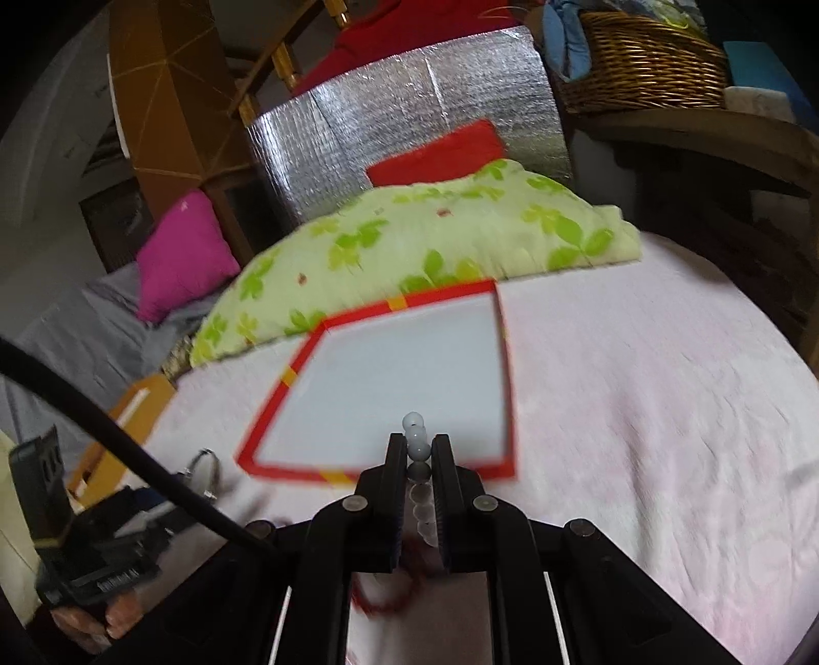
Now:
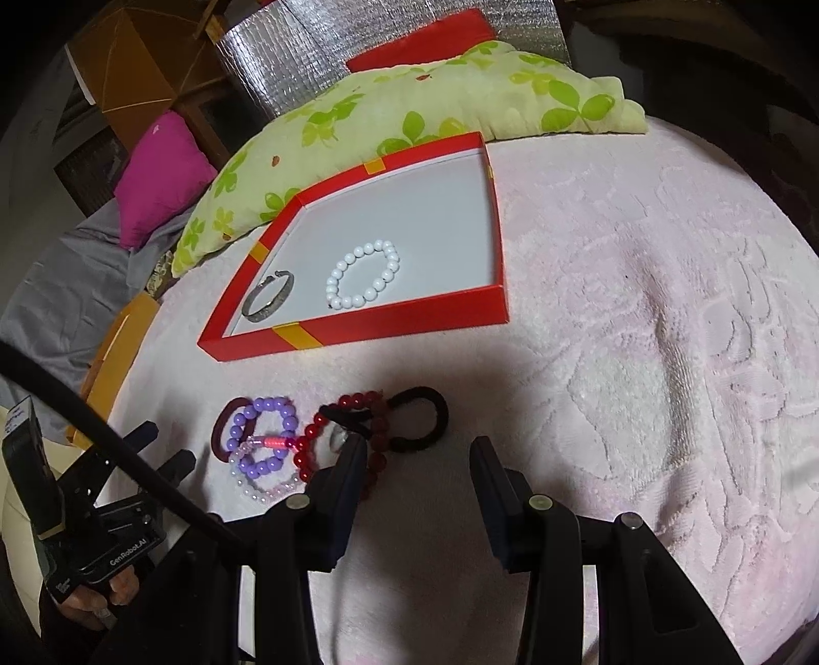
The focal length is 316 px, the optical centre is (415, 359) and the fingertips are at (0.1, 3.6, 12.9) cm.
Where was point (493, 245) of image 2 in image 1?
[506, 408]
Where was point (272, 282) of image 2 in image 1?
[301, 410]
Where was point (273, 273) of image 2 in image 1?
[302, 400]
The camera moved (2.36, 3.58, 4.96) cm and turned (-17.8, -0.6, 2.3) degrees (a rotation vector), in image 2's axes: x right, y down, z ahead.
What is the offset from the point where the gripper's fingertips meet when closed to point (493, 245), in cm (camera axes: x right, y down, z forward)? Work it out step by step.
Same point in image 1: (506, 408)
Lens distortion: too large to triangulate
Depth by eye: about 20.8 cm
Right of the camera: about 5.5 cm
Down from the camera: about -8.1 cm
Offset = (right, down, depth) - fingertips = (5.5, -8.1, 20.8) - (0.1, 3.6, 12.9) = (5.4, -11.7, 7.9) cm
Between the fingers? no
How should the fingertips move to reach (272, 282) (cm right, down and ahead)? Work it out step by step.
Same point in image 1: (301, 410)
Lens distortion: too large to triangulate
Depth by eye: about 29.7 cm
Right of the camera: about -14.9 cm
Down from the camera: about -8.0 cm
Offset = (right, down, depth) - fingertips = (-14.9, -8.0, 29.7) - (0.1, 3.6, 12.9) = (-15.0, -11.6, 16.8) cm
Between the fingers? no
